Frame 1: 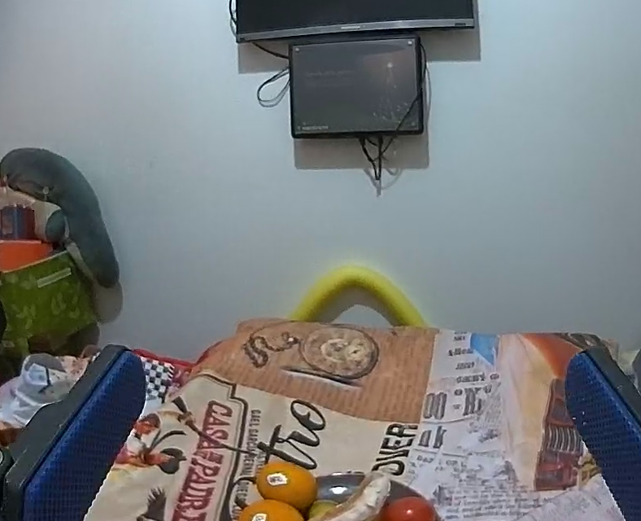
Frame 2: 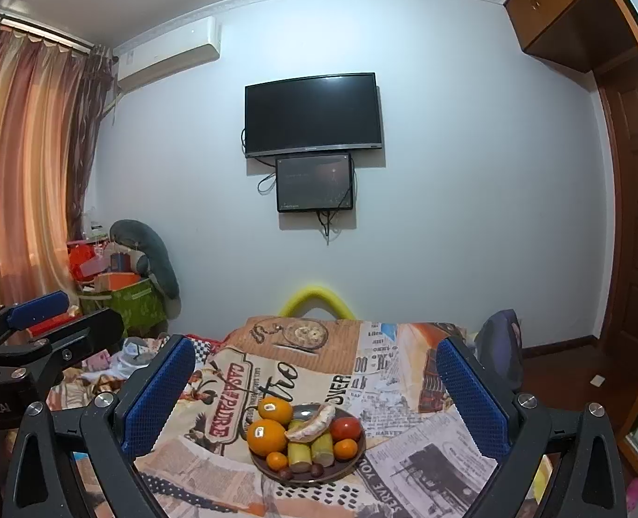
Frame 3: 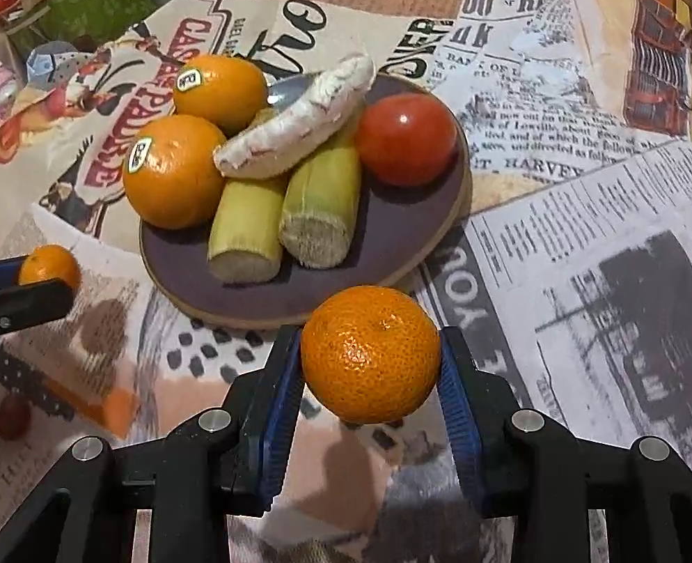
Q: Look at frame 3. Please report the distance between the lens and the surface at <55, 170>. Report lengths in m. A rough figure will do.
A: 0.3
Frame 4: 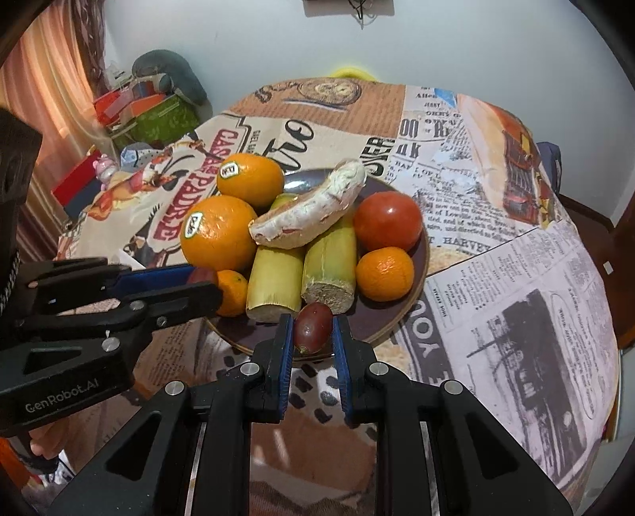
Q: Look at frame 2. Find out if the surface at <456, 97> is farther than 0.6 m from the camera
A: yes
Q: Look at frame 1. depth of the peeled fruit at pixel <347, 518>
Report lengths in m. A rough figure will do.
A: 0.4
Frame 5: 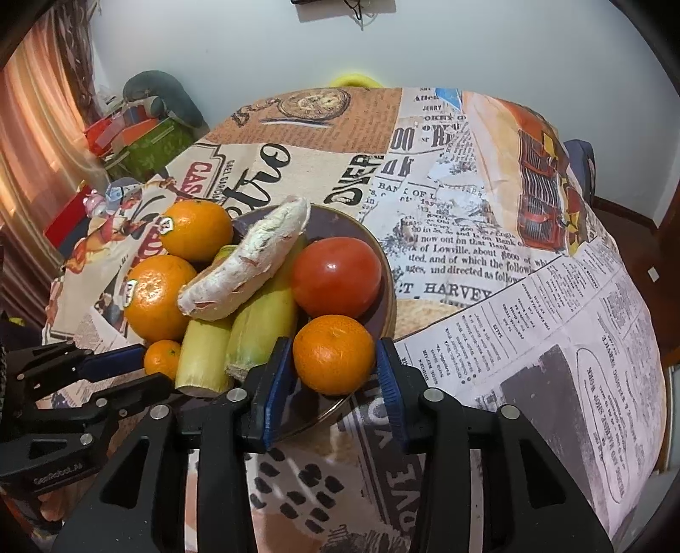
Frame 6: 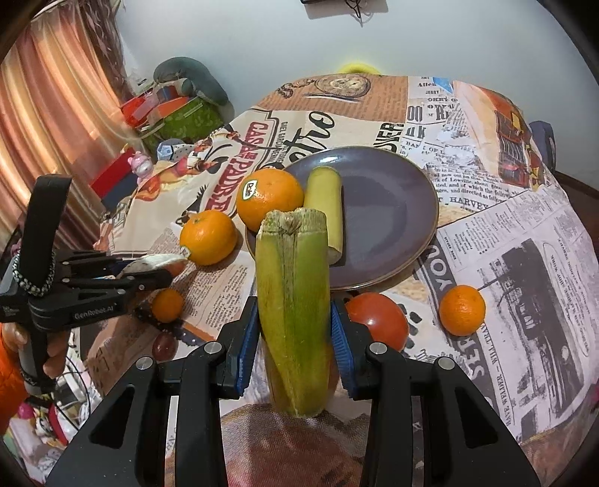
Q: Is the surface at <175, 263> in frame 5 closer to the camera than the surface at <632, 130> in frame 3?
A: yes
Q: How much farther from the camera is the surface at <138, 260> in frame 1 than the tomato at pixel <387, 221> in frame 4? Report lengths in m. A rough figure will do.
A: 1.6
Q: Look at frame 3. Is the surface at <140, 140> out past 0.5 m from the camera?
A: no
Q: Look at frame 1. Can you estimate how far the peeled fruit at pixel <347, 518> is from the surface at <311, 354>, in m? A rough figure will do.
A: 0.4
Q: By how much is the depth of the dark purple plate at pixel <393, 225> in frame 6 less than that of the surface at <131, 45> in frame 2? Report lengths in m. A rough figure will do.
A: 1.2
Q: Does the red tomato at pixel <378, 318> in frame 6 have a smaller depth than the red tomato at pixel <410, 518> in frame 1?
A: yes
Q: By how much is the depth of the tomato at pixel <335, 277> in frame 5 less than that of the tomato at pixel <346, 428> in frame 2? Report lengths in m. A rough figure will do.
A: 0.3
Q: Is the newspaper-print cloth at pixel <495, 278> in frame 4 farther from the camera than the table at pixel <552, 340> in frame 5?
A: yes
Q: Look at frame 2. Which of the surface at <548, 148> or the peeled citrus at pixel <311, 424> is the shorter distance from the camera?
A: peeled citrus at pixel <311, 424>
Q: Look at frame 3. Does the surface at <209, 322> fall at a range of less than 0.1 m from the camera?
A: no
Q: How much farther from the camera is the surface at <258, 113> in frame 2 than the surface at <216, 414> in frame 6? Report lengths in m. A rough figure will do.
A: 1.3
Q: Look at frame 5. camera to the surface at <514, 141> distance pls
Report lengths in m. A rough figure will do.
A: 0.2
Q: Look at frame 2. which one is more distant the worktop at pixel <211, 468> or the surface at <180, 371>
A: worktop at pixel <211, 468>
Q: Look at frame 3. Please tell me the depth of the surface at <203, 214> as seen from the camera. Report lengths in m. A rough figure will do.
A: 0.2
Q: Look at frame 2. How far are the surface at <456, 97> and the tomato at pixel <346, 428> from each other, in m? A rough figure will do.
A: 1.7
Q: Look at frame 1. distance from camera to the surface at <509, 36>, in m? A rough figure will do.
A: 1.3
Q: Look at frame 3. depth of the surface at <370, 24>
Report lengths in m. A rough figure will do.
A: 0.4
